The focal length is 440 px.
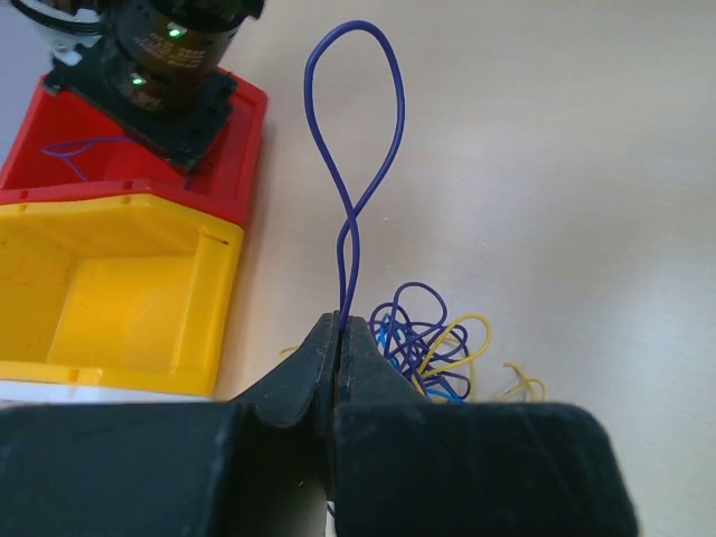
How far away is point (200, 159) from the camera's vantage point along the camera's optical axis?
0.315 m

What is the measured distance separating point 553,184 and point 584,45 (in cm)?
12.5

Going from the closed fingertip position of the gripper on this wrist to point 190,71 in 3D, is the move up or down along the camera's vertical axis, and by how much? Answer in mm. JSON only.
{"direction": "up", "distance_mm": 123}

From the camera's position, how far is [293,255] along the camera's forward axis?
0.331 metres

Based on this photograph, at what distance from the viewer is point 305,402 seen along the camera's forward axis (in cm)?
7.6

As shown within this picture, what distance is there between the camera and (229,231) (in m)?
0.313

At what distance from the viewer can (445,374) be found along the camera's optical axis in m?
0.275

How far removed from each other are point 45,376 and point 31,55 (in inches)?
14.83

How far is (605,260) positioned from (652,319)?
0.145 feet

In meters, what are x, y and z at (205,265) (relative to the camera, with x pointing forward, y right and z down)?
(0.296, -0.106, -0.006)

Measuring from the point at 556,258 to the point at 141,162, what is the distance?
364mm

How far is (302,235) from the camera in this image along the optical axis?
1.102ft

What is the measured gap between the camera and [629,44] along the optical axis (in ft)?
1.068

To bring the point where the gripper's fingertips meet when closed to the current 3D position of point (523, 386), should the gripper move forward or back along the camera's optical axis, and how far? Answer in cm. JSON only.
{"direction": "forward", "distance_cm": 11.4}

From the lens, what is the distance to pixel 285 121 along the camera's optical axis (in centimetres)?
38.0

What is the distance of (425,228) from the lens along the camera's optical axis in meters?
0.314

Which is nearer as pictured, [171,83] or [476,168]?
[171,83]

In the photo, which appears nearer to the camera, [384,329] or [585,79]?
[384,329]

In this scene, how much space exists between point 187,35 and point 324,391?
0.629ft

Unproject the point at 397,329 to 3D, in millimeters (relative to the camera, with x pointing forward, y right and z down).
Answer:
(291, 24, 36)

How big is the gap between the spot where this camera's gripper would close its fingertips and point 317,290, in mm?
170

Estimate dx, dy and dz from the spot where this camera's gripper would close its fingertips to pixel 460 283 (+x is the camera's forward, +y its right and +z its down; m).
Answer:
(0.145, 0.072, -0.010)

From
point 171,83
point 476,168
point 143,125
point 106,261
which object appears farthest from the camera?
point 106,261

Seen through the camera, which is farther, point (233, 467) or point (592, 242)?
point (592, 242)

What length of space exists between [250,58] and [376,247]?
0.244 m

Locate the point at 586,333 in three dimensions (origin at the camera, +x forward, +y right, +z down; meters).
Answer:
(0.265, 0.137, 0.036)

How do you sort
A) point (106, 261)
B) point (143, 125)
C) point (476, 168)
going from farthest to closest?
point (106, 261) → point (476, 168) → point (143, 125)
